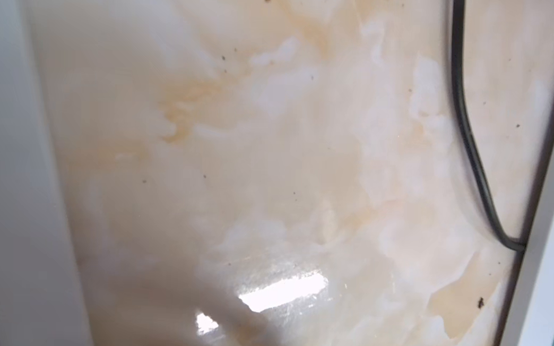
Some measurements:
Prompt: how about the spot at pixel x=120, y=288, is it farther than 3 centimeters from the camera
(Y/N)
Response: Y

Prompt: Which one is farther, camera-wise: the spot at pixel x=200, y=110 or the spot at pixel x=521, y=11?
Response: spot at pixel x=521, y=11

Prompt: What's the spatial distance between the spot at pixel x=133, y=92 and the spot at pixel x=40, y=135, in cm?
Response: 1.8

